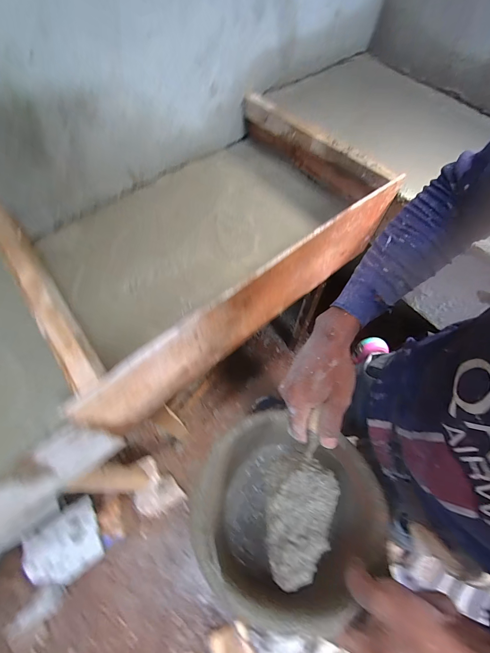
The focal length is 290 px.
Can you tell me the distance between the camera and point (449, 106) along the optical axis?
2.845ft

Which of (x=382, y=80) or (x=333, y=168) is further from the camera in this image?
(x=382, y=80)

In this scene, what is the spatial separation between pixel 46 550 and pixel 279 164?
1.428 m

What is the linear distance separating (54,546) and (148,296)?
970mm

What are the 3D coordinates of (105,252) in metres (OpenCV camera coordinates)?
(-0.332, -0.175, 0.686)

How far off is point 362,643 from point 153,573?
1077 mm

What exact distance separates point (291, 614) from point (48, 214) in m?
0.837

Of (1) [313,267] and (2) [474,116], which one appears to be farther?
(2) [474,116]

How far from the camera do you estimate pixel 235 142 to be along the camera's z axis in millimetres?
892

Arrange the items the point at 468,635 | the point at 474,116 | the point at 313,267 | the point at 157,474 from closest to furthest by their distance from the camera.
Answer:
1. the point at 468,635
2. the point at 313,267
3. the point at 474,116
4. the point at 157,474

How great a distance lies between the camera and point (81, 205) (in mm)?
717

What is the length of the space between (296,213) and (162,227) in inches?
13.82

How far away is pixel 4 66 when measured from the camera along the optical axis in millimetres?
462

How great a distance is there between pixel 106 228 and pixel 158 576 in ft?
3.951

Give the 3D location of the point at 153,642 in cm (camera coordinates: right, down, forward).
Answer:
(-30.7, 105.7, 96.6)

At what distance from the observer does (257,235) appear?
2.372 feet

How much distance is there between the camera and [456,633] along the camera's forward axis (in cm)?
24.8

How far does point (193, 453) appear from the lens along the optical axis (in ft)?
4.197

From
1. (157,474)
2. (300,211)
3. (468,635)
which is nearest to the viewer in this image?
(468,635)

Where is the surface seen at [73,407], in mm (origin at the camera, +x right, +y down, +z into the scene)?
(-239, 113, 402)

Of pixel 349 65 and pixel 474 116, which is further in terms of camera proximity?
pixel 349 65

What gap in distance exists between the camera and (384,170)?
25.20 inches

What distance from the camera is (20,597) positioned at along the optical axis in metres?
0.919
